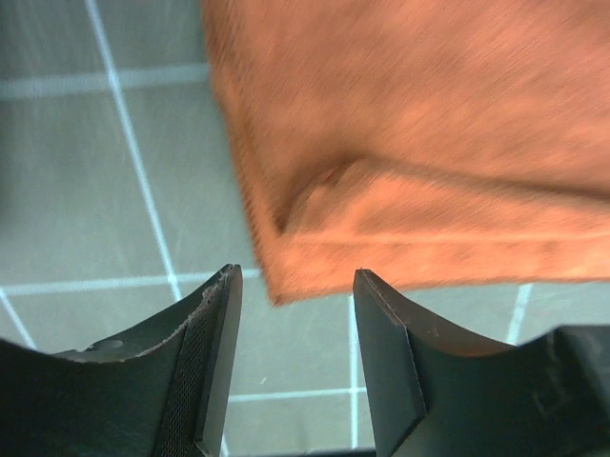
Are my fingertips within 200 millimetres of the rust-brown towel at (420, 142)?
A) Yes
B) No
A
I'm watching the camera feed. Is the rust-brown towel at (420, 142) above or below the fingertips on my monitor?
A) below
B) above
B
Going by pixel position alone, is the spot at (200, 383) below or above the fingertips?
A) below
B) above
A
